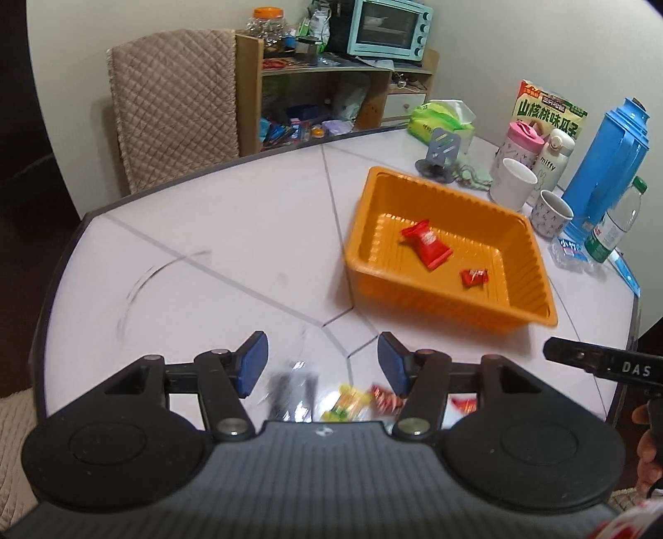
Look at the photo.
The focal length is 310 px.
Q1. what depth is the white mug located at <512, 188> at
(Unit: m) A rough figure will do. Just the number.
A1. 0.50

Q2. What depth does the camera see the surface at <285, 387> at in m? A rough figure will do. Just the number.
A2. 0.26

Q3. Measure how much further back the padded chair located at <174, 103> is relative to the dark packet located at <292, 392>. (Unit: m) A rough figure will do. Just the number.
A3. 0.58

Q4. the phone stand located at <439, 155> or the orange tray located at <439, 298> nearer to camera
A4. orange tray

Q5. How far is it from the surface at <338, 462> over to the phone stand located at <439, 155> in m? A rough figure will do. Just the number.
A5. 0.59

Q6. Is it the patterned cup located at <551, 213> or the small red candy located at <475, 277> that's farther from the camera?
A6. patterned cup

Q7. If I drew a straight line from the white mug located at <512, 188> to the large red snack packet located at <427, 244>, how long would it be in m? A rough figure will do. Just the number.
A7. 0.27

